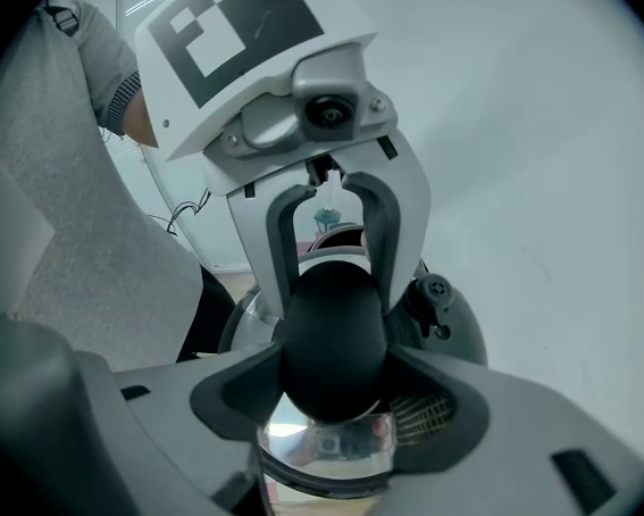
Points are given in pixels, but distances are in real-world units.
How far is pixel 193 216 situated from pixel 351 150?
1.414 meters

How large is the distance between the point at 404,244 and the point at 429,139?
25.51 inches

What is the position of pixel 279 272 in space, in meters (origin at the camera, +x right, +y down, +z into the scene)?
(-0.026, 0.009, 0.104)

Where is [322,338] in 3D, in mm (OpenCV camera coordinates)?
(0, 48, 97)

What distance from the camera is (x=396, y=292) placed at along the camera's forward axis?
4.02 inches

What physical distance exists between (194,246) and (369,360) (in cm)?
163.6

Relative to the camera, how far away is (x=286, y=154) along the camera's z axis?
0.079m

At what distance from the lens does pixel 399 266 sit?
9.6 centimetres

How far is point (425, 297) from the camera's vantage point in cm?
10.5

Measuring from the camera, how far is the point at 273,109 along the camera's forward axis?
63 mm

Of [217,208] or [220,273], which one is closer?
[217,208]

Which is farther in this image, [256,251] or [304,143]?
[256,251]

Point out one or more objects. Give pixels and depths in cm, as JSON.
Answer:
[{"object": "knob", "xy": [335, 329], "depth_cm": 9.8}, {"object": "black valve", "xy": [434, 294], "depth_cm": 10.4}]

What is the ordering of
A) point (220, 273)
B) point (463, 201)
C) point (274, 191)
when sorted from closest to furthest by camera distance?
point (274, 191), point (463, 201), point (220, 273)

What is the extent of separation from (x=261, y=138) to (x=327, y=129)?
3.0cm

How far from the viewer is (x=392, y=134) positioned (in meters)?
0.074

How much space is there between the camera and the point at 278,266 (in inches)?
4.04

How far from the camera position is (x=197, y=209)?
1065mm
